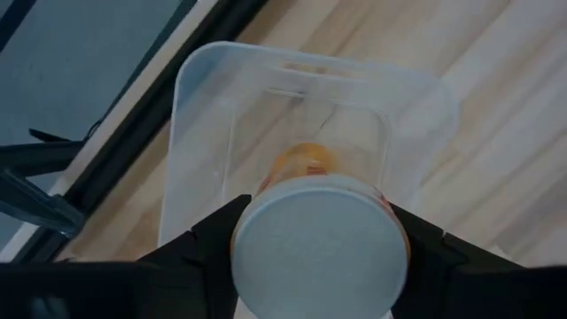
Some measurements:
Prompt: Which is the more faraway one, point (x=376, y=151) or the white cap at (x=244, y=244)?
Response: Point (x=376, y=151).

Prompt: How far is point (x=361, y=269) from where the picture was taken? Round it.
Response: 0.07 metres.

Prompt: Next, the distance between the white cap at (x=244, y=244) and point (x=379, y=291). Round it.
Response: 0.03 metres.

Prompt: Estimate the camera's range to point (x=275, y=295). Round it.
Response: 0.07 metres.

Prompt: Order point (x=205, y=60) and point (x=539, y=44) by distance to the camera: which is closest?
Response: Point (x=205, y=60).

Prompt: depth of point (x=51, y=204)
Round it.
Response: 0.21 metres.

Prompt: Say the depth of point (x=379, y=291). Round it.
Response: 0.07 metres.

